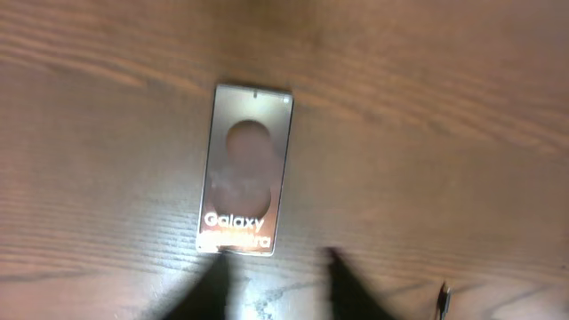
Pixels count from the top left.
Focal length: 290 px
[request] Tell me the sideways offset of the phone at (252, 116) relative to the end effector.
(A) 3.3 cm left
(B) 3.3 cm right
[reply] A
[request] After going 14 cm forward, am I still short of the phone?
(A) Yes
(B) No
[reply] A
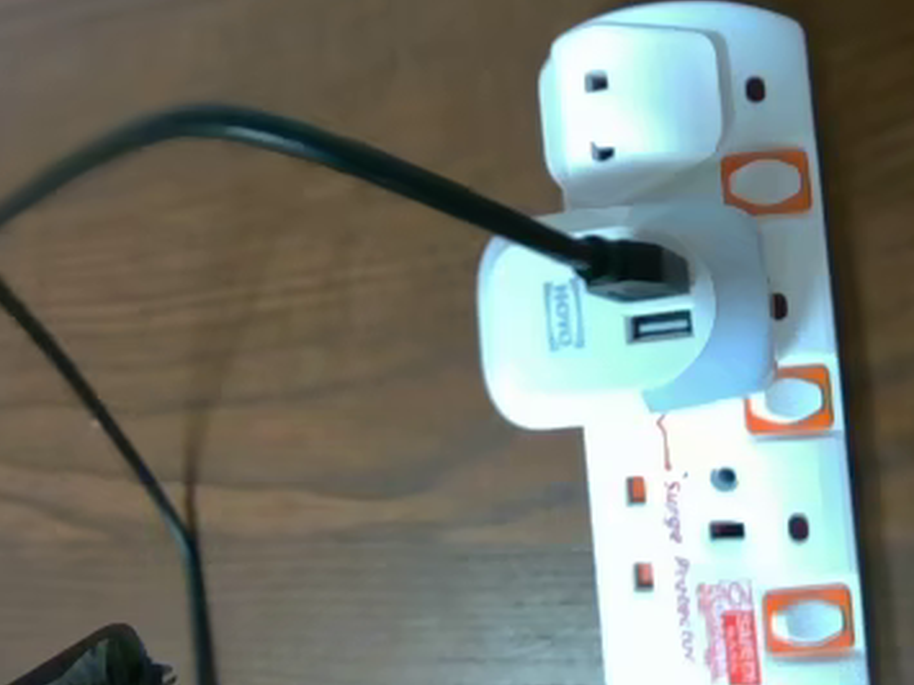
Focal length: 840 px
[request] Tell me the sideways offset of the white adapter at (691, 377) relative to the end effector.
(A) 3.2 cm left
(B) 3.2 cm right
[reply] B
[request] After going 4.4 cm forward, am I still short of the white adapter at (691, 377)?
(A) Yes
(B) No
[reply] A
